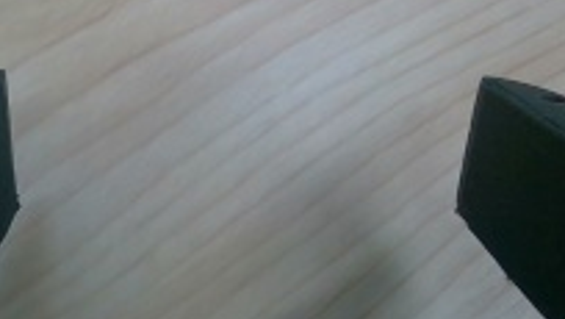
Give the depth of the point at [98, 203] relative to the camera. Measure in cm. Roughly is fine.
11 centimeters
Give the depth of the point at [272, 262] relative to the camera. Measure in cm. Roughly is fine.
12 centimeters
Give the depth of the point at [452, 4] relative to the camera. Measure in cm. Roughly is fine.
15 centimeters
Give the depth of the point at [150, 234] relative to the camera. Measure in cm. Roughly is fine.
11 centimeters
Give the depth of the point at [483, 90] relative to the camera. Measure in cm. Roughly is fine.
10 centimeters
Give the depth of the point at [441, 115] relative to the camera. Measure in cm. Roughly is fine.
14 centimeters
